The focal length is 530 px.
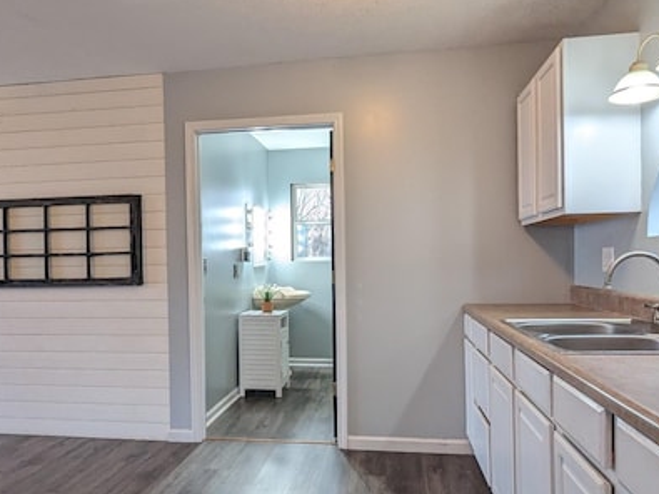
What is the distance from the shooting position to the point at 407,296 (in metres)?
3.26

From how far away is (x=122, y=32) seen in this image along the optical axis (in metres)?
2.85

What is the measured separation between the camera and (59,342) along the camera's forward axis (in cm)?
353

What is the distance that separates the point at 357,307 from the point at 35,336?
2238mm

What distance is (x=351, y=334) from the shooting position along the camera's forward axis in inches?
129

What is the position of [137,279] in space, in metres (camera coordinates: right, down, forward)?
(-1.27, 0.22, 3.43)

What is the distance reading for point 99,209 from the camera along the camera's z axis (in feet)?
11.5

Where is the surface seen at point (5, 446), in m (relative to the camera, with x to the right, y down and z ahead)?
(-2.11, 1.30, 3.32)

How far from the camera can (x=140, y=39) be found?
294cm

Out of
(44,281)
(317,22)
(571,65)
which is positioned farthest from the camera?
(44,281)

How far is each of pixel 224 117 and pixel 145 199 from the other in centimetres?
75

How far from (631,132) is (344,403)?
2.10 m

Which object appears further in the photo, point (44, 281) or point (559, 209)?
point (44, 281)

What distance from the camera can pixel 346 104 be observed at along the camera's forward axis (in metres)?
3.30

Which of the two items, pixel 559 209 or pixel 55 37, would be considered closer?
pixel 559 209

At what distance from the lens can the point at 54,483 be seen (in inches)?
109

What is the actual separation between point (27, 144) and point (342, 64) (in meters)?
2.21

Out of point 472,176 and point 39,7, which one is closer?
point 39,7

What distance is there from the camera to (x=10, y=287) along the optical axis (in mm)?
3585

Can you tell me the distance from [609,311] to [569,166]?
0.78 m

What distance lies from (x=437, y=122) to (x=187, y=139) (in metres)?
1.58

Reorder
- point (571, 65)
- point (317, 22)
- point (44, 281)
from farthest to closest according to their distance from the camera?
point (44, 281) → point (317, 22) → point (571, 65)

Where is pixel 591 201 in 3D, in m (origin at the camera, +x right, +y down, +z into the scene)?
(1.12, -0.19, 2.31)
